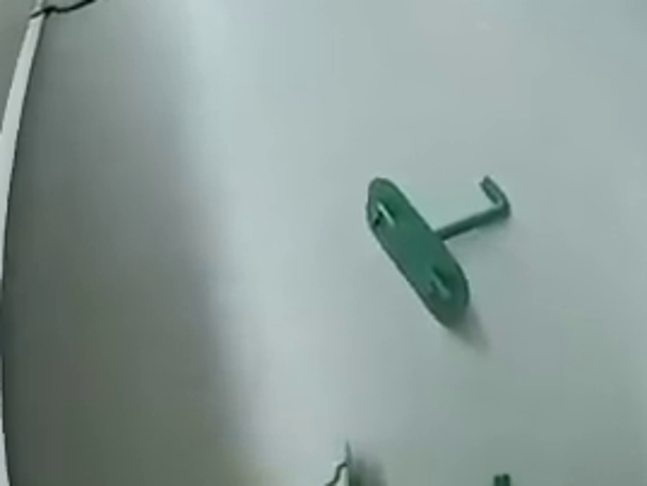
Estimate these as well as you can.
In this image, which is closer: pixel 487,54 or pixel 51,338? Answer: Pixel 51,338.
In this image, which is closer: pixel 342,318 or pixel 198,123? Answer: Pixel 342,318.
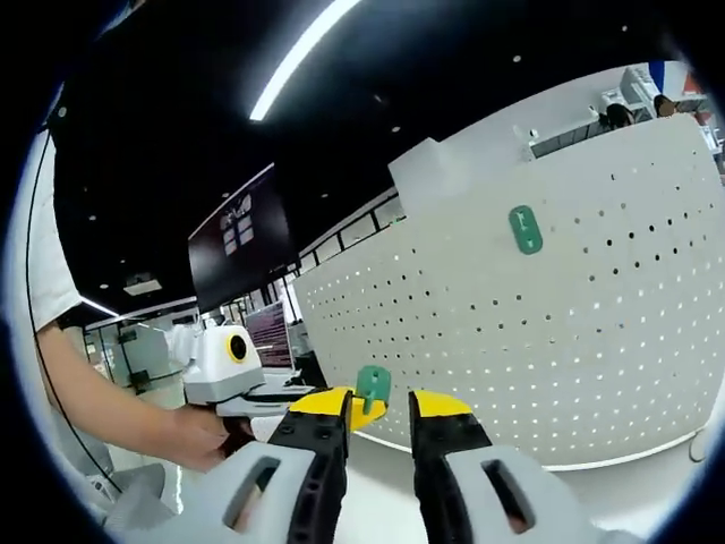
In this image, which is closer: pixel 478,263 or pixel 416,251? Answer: Pixel 478,263.
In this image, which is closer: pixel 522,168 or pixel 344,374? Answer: Pixel 522,168.
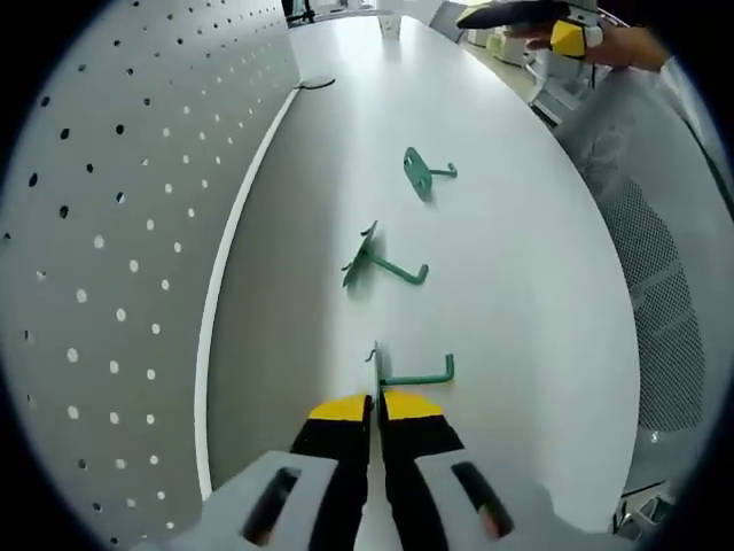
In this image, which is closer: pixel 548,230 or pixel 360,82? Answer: Pixel 548,230.
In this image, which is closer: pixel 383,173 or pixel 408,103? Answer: Pixel 383,173.
